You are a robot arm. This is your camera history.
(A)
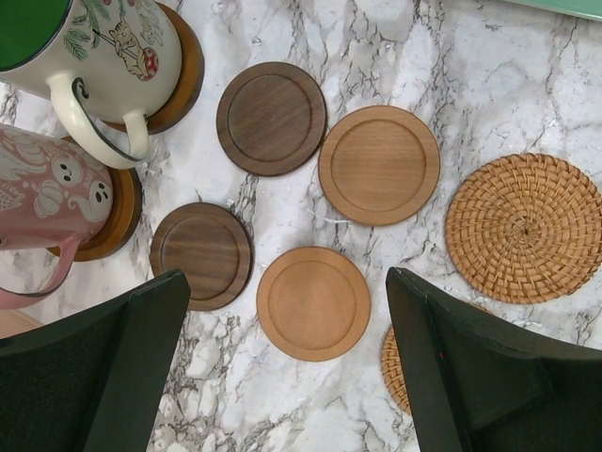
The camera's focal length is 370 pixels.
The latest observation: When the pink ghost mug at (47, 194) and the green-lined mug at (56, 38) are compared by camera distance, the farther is the pink ghost mug.
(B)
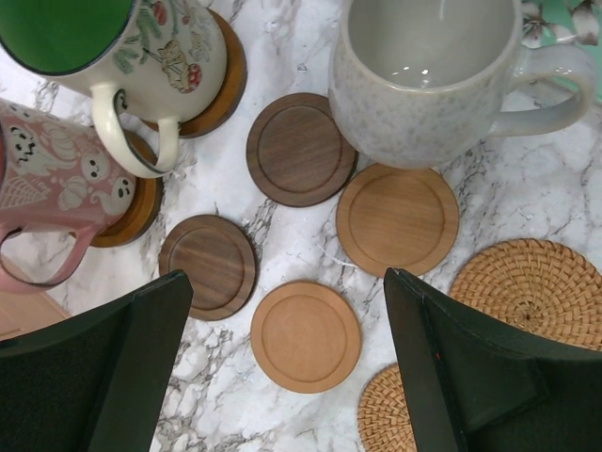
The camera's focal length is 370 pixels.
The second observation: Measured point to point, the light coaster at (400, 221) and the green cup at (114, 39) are 21.3 cm apart.
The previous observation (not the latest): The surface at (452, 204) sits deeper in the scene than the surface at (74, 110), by 6.0 cm.
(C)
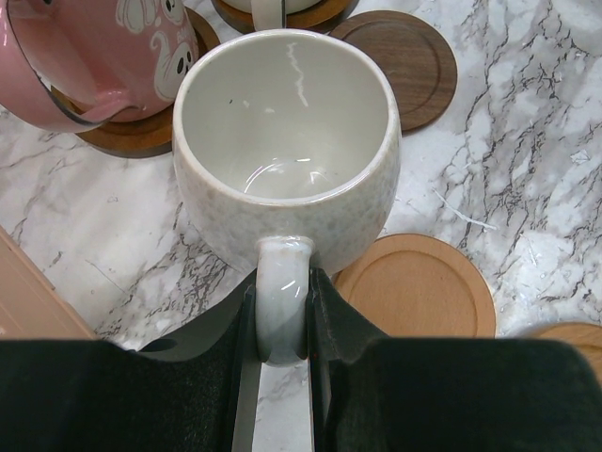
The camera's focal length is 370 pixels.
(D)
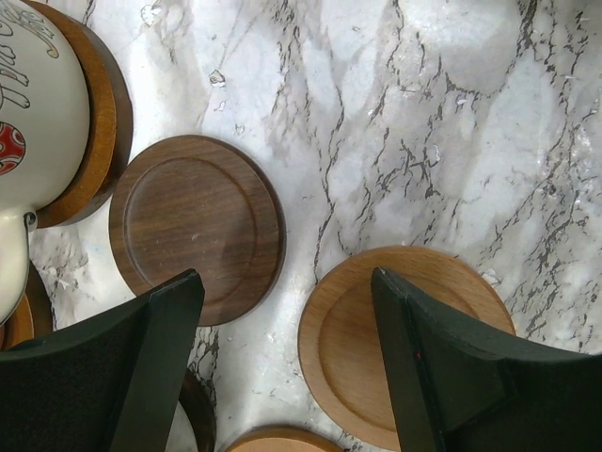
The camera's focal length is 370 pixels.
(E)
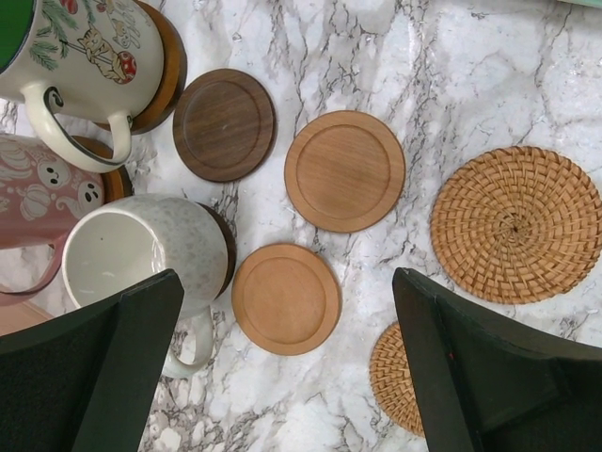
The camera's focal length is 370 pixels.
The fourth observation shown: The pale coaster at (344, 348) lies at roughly 15.6 cm from the camera.
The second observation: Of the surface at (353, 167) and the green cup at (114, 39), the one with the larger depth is the surface at (353, 167).
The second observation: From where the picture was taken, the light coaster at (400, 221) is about 27.6 cm away.
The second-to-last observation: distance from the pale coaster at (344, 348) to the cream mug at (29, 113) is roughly 15.6 cm
